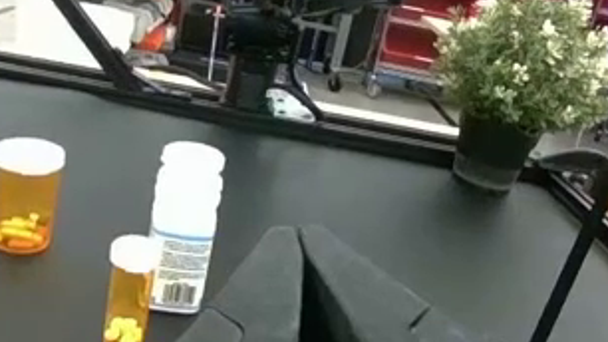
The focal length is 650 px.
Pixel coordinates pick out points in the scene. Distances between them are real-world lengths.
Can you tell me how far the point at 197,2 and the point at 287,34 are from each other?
9.380ft

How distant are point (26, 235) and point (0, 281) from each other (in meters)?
0.037

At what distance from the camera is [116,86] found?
72.9 centimetres

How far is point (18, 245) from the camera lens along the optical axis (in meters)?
0.405

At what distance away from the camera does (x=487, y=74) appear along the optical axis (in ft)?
2.123

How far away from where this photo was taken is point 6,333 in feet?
1.106

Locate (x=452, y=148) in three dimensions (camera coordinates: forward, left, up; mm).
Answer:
(787, -172, 28)

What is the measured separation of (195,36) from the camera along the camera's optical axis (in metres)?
3.651

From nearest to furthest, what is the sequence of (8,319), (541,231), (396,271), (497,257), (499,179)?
(8,319)
(396,271)
(497,257)
(541,231)
(499,179)

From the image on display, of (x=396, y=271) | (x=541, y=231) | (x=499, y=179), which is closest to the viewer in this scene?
(x=396, y=271)

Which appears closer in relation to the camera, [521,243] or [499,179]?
[521,243]

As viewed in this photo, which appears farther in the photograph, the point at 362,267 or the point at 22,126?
the point at 22,126

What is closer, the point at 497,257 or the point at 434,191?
the point at 497,257

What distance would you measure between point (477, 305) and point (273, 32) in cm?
36.7

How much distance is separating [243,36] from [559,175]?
15.68 inches

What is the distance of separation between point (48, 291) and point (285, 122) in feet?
1.350

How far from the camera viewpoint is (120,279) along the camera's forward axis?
0.327 m

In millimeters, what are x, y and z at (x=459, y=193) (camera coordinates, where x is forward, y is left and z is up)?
(702, -161, -23)

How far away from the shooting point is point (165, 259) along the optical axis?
1.232 ft

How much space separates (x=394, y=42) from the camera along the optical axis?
472.7cm

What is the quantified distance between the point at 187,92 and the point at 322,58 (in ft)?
13.734

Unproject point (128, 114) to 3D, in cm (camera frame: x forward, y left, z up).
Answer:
(70.0, 19.7, 6.3)

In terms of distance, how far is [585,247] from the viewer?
1.079 feet
